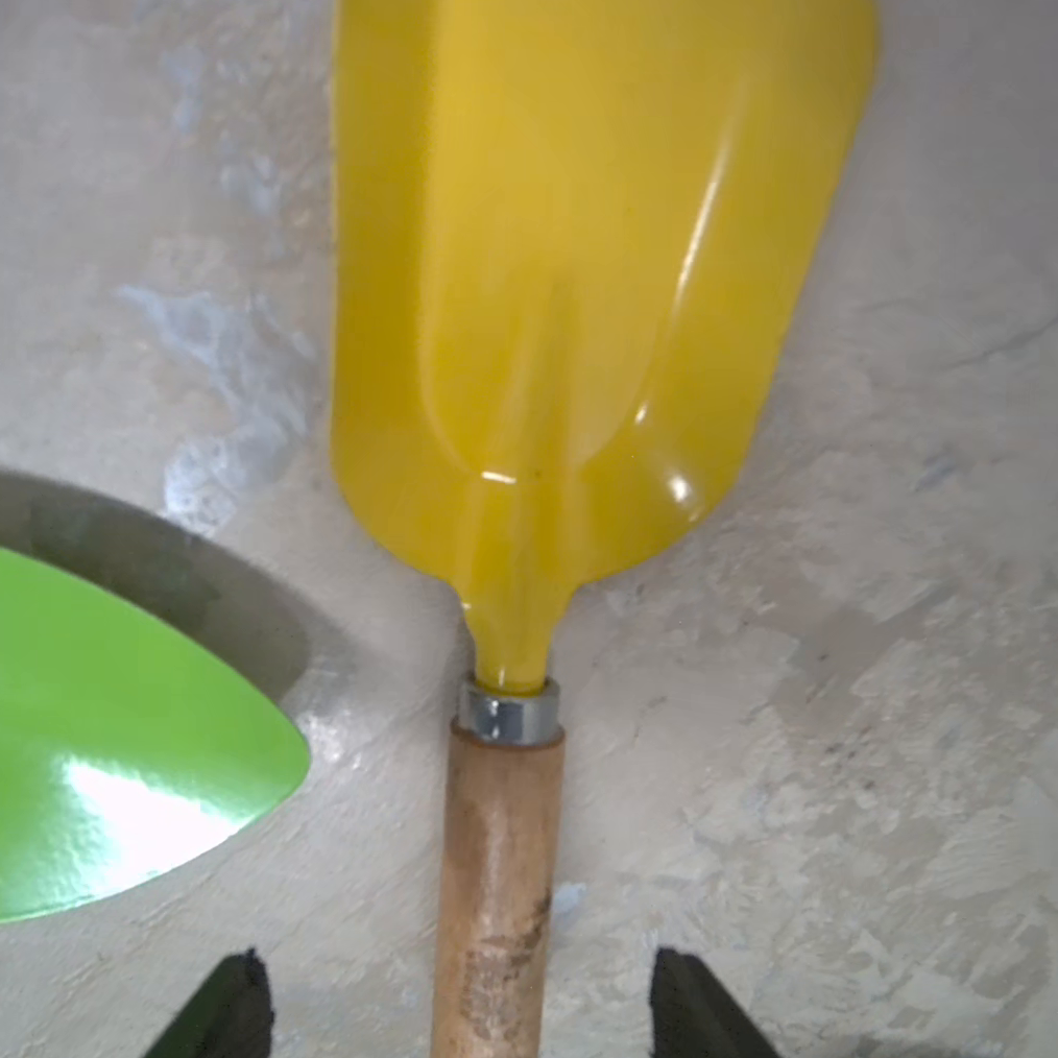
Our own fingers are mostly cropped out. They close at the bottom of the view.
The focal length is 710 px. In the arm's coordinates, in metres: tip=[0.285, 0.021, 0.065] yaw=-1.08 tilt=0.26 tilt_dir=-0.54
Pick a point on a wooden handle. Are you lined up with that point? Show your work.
Wooden handle: pixel (500, 902)
Going straight down, the gripper lands at: (403, 774)
Error right in the image ≈ 0.014 m
Error up in the image ≈ -0.011 m
Image right, in the arm's axes = (cos(yaw), sin(yaw)) = (cos(-1.08), sin(-1.08)) = (0.471, -0.882)
Image up, in the arm's axes = (-sin(yaw), cos(yaw)) = (0.882, 0.471)
Move = error right × image right + error up × image up = 0.014 × (0.471, -0.882) + (-0.011) × (0.882, 0.471) = (-0.003, -0.018) m
Goal = tip + move = (0.285, 0.021) + (-0.003, -0.018) = (0.282, 0.003) m
Length of the move = √((-0.003)² + (-0.018)²) = 0.018 m
Lined up (within 0.02 m)? 0.018 < 0.02, so yes
